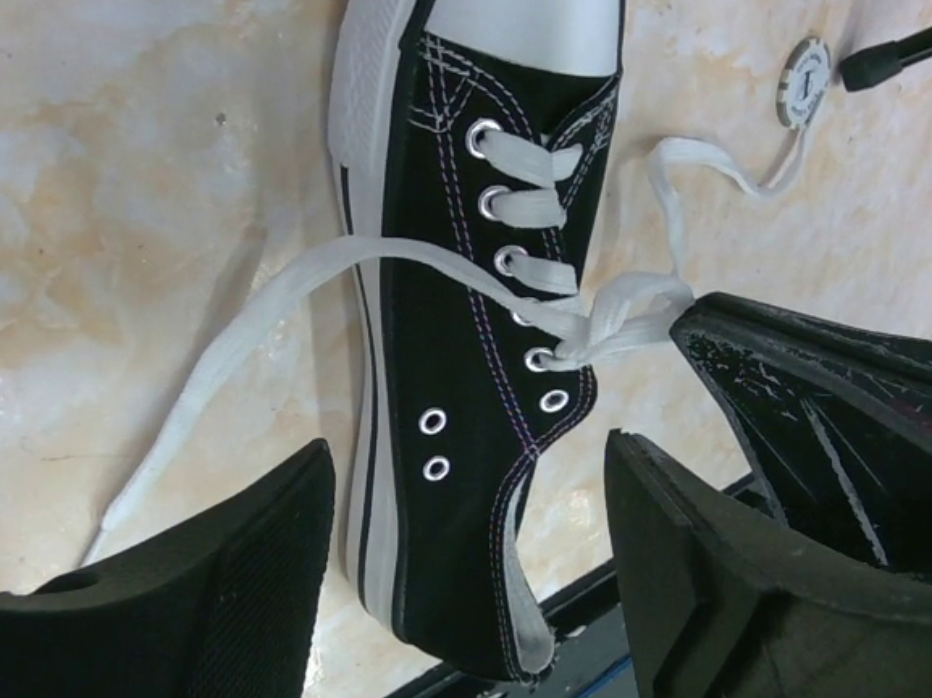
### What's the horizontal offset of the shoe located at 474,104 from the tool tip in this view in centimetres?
0.1 cm left

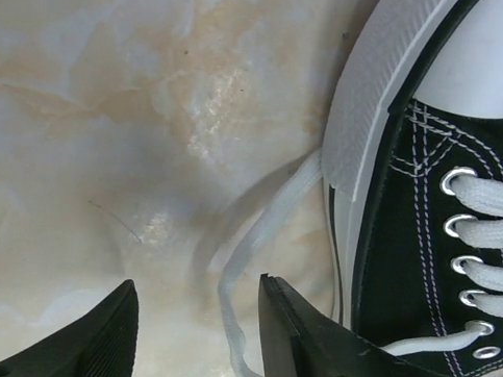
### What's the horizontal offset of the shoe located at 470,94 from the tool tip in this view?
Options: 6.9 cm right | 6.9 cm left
6.9 cm right

